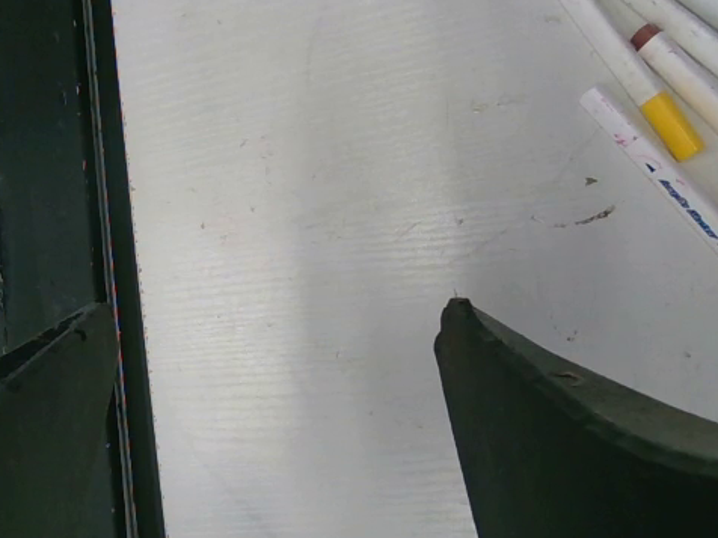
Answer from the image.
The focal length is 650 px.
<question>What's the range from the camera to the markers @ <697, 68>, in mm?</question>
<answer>295 millimeters</answer>
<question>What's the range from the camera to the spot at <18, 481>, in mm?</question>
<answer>90 millimeters</answer>
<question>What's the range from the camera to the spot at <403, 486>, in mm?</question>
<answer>324 millimeters</answer>
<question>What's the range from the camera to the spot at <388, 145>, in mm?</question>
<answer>325 millimeters</answer>
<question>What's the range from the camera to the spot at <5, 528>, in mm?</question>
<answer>86 millimeters</answer>
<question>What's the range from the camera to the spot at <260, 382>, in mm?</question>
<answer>337 millimeters</answer>
